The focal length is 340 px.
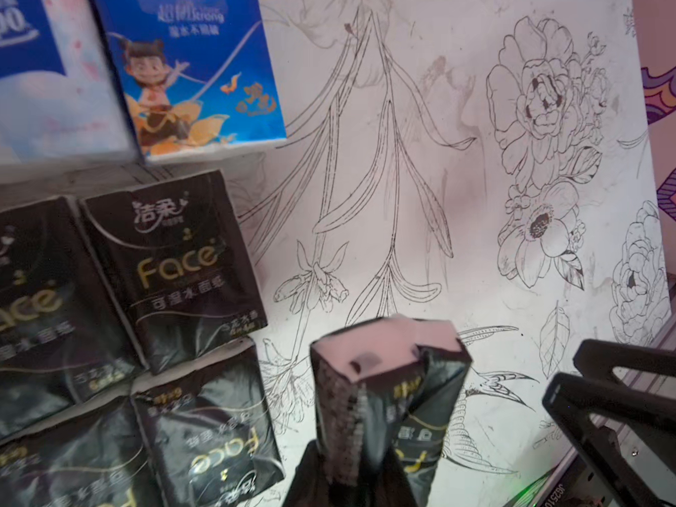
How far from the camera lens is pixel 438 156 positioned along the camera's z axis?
0.197m

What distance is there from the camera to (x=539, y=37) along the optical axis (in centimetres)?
22.3

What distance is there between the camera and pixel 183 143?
0.378ft

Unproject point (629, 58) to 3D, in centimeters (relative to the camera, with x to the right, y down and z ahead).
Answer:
(23.6, -14.7, 27.1)

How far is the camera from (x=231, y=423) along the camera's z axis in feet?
0.450

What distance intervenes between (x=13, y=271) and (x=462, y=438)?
248mm

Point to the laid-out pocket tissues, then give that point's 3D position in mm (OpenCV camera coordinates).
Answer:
(91, 337), at (-80, 26, 114)

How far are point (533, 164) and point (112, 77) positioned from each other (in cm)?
23.9

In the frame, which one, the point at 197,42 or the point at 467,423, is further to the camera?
the point at 467,423

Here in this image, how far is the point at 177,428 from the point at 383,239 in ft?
0.405

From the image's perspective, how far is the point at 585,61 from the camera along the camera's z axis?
0.809 ft

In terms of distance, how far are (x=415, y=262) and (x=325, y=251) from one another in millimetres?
57

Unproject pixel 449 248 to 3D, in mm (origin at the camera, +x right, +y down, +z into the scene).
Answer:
(68, -3, 207)

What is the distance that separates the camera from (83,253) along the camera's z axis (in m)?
0.113

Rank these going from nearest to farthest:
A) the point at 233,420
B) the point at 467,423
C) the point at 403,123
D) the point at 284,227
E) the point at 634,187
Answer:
the point at 233,420
the point at 284,227
the point at 403,123
the point at 467,423
the point at 634,187

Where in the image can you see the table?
[460,178]

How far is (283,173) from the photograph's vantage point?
15.9 cm

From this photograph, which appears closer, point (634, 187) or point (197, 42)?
point (197, 42)

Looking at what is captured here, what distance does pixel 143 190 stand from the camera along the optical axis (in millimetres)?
118
